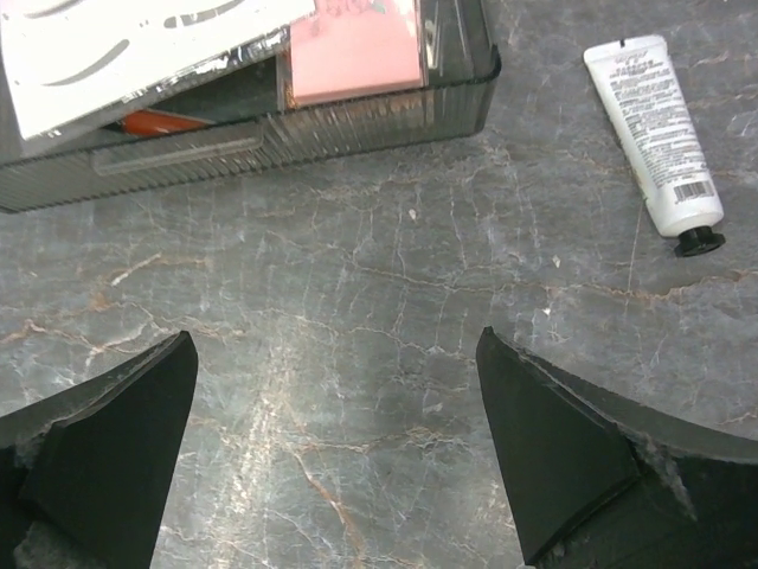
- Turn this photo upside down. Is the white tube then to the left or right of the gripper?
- Left
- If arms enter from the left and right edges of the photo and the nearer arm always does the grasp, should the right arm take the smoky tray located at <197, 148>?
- No
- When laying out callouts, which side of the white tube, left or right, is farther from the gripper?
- Right
